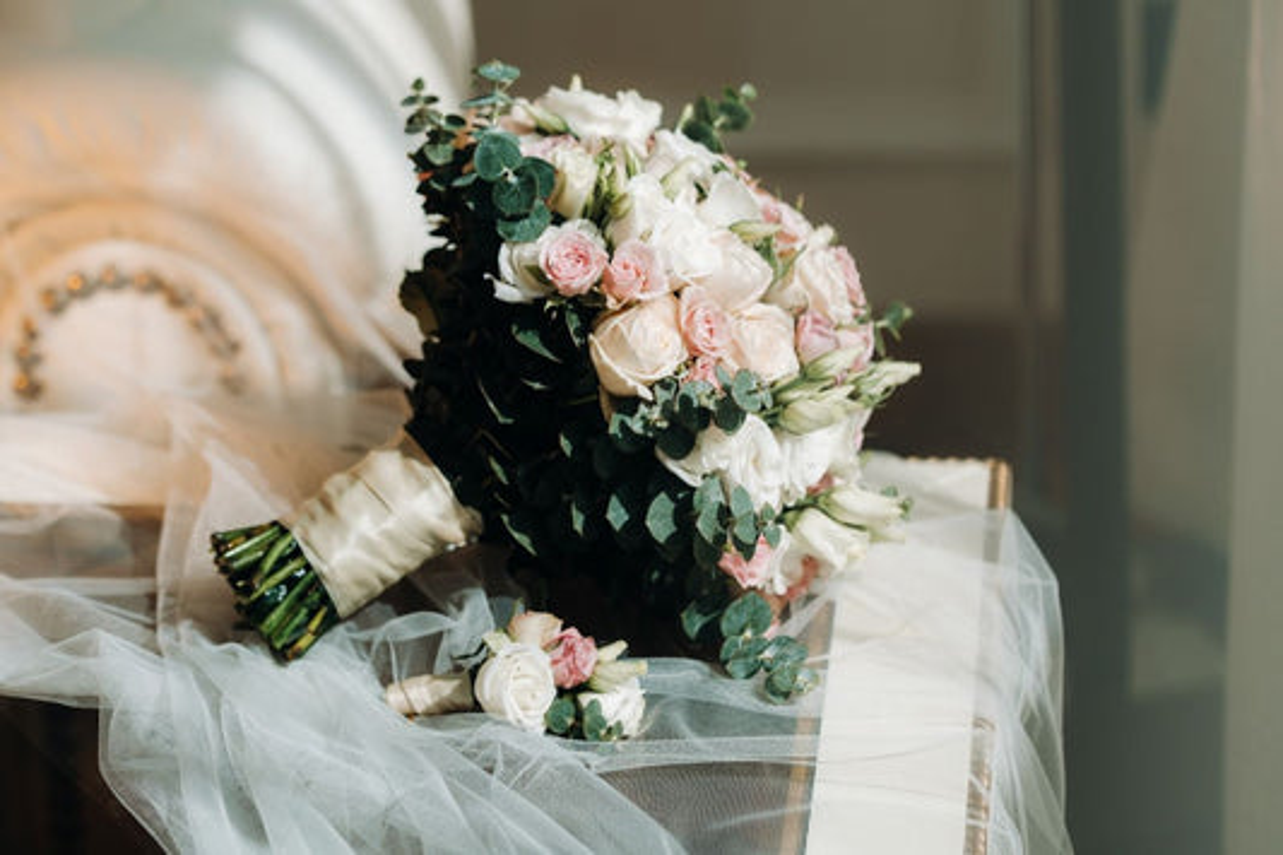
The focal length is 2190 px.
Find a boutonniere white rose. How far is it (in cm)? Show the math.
Position in the image: (540, 682)
Endpoints: (388, 687), (641, 687)
Span in pixels = 641 - 388 = 253 px
Real span: about 10.2 cm
Distance from the camera = focal length * real span / span in pixels = 2190 * 10.2 / 253 = 88.3 cm
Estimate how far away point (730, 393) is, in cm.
87.5
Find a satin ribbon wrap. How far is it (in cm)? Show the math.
Position in the image: (381, 523)
Endpoints: (314, 567), (446, 480)
Span in pixels = sqrt((446 - 314)^2 + (567 - 480)^2) = 158 px
Real span: about 6.9 cm
Distance from the camera = focal length * real span / span in pixels = 2190 * 6.9 / 158 = 95.6 cm
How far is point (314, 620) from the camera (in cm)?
92.7
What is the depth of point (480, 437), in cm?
95.7
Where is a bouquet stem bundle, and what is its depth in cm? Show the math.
Position in the image: (275, 586)
Endpoints: (234, 531), (314, 641)
Span in pixels = sqrt((314 - 234)^2 + (641 - 531)^2) = 136 px
Real span: about 5.8 cm
Distance from the camera = focal length * real span / span in pixels = 2190 * 5.8 / 136 = 93.4 cm
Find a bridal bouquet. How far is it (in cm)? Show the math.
Position in the image: (610, 386)
Endpoints: (249, 617), (831, 237)
Span in pixels = sqrt((831 - 249)^2 + (617 - 237)^2) = 695 px
Real span: about 29.6 cm
Distance from the camera = focal length * real span / span in pixels = 2190 * 29.6 / 695 = 93.3 cm
